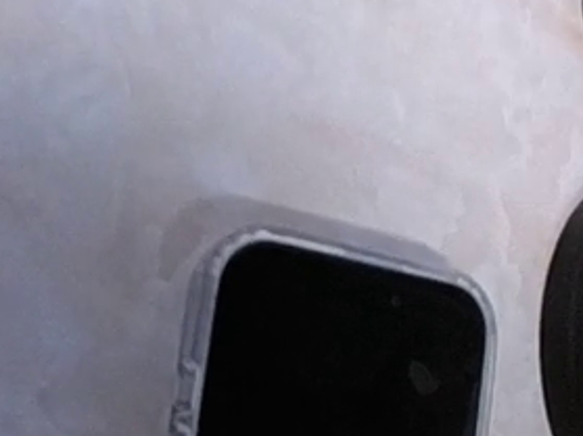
- the surface at <134, 220> ↔ the surface at <80, 199> distance: 12 millimeters.
- depth of the surface at <527, 220>: 204 millimeters.
- range the surface at <347, 434> to the surface at <42, 94>: 97 millimeters.
- the surface at <561, 7>/the surface at <239, 322> closer to camera: The surface at <239, 322>.
- the surface at <134, 220> depth (from camera): 152 millimeters.
